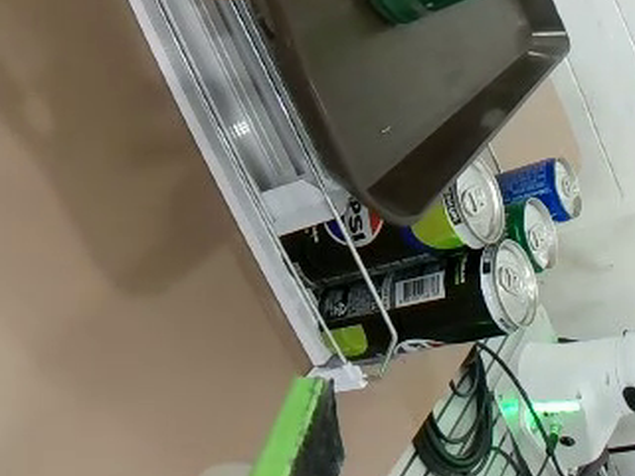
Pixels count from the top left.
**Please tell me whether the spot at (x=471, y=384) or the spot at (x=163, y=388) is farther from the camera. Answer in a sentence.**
Of the two, the spot at (x=471, y=384) and the spot at (x=163, y=388), the farther is the spot at (x=471, y=384).

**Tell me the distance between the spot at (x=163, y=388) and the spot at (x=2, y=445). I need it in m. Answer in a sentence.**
Between the spot at (x=163, y=388) and the spot at (x=2, y=445), the distance is 0.102 meters.

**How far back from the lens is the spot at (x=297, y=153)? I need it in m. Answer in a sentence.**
In camera coordinates, the spot at (x=297, y=153) has a depth of 0.496 meters.

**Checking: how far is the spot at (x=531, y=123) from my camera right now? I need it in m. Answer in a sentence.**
The spot at (x=531, y=123) is at a depth of 0.872 meters.

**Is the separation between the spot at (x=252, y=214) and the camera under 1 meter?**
yes

